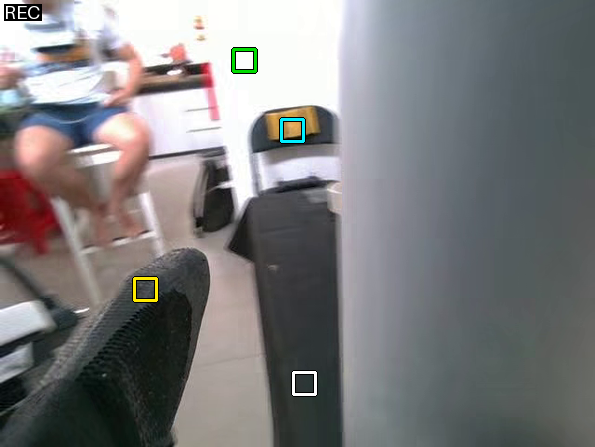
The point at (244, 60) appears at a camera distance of 0.88 meters.
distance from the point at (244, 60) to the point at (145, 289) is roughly 0.91 meters
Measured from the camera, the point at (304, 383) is 0.25 meters away.
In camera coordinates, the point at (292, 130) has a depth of 0.87 meters.
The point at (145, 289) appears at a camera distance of 0.07 meters.
